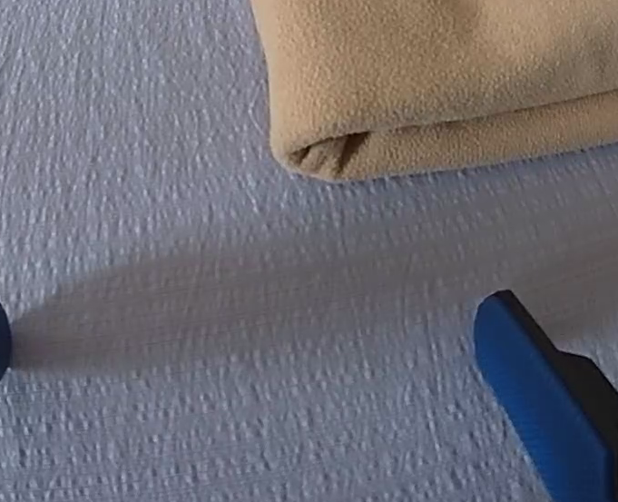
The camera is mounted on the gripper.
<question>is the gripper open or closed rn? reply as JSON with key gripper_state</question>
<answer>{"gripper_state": "open"}</answer>
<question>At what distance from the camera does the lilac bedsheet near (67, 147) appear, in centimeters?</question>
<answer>12.6 cm, roughly.</answer>
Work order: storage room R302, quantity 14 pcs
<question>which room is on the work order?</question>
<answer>Room R302</answer>
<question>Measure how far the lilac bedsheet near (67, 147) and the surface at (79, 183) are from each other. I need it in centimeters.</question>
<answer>Close to 1.1 cm.</answer>
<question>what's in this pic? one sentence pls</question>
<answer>A folded tan fleece item lies on a textured pale blue-lilac fabric surface, with blue gripper fingers at the left and lower right edges.</answer>
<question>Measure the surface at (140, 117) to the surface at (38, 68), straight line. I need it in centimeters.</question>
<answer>About 3.6 cm.</answer>
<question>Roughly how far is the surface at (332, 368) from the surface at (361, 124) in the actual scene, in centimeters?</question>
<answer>Looks like 5.0 cm.</answer>
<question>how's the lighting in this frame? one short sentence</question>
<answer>Light comes in unevenly, leaving a soft shadow band across the middle of the frame.</answer>
